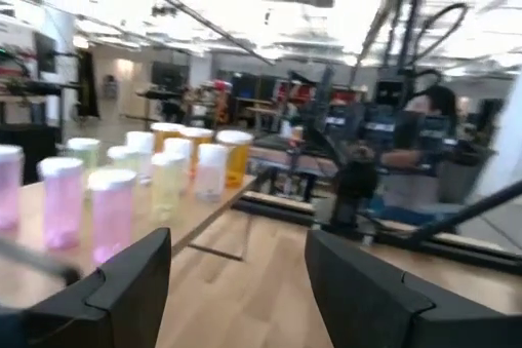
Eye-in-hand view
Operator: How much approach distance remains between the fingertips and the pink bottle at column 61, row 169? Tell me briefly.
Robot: 0.114 m ahead.
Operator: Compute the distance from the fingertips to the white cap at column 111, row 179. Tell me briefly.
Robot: It measures 0.129 m.
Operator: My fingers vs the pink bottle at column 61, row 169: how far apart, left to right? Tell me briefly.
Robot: Looks like 0.113 m left.
